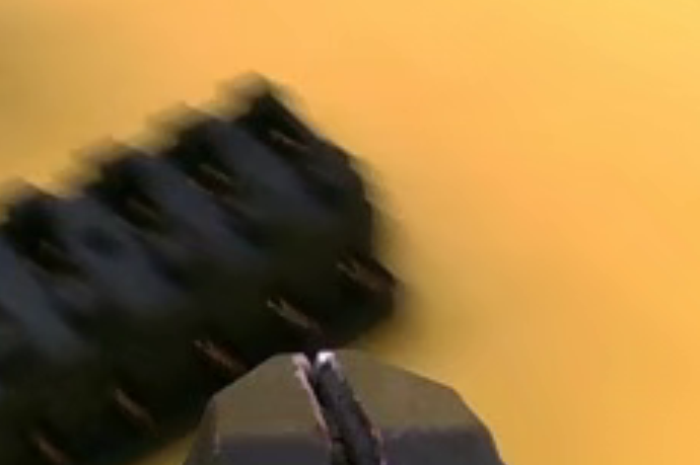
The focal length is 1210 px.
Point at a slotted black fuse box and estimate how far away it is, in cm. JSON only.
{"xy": [44, 344], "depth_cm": 18.0}
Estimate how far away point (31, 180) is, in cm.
24.5
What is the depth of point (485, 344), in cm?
21.3
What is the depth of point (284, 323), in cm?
19.7
